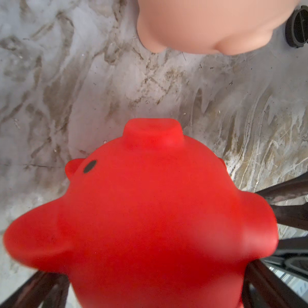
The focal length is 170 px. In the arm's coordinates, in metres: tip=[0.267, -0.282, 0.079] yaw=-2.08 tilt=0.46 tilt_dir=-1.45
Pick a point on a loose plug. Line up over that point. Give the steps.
Loose plug: at (298, 27)
Going straight down, the gripper lands at: (127, 204)
Offset right in the picture: about 0.185 m
Offset up in the picture: about 0.158 m
Picture right, in the arm's axes = (cos(yaw), sin(yaw)) = (cos(-2.08), sin(-2.08)) = (-0.487, -0.873)
Picture up, in the arm's axes = (-sin(yaw), cos(yaw)) = (0.873, -0.487)
Move = offset right * picture right + offset up * picture up = 0.185 * (-0.487, -0.873) + 0.158 * (0.873, -0.487) = (0.048, -0.238) m
Target = tip + move = (0.267, -0.282) + (0.048, -0.238) = (0.315, -0.520) m
Length of the move = sqrt(0.048^2 + (-0.238)^2) = 0.243 m
Lined up before moving (within 0.02 m)? 0.243 >= 0.02, so no
